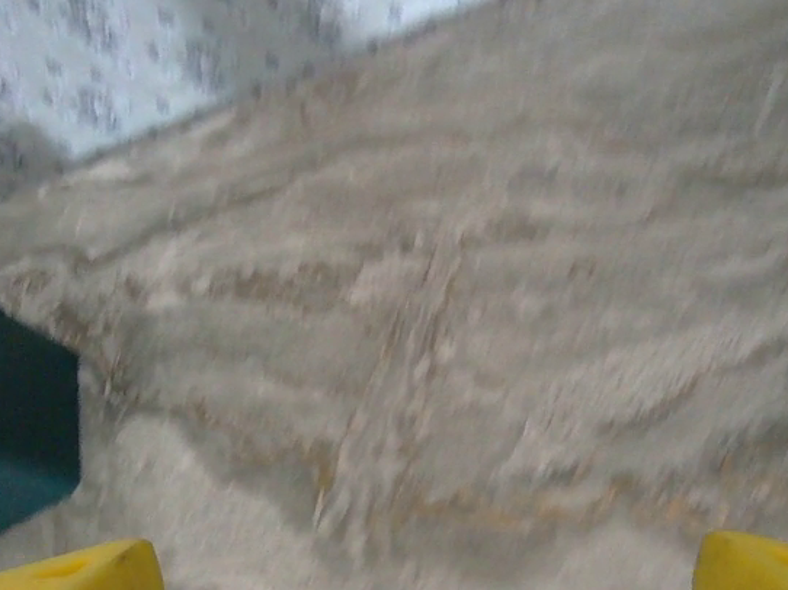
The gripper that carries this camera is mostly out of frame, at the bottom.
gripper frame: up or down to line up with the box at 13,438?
Down.

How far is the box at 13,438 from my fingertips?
About 13.2in.

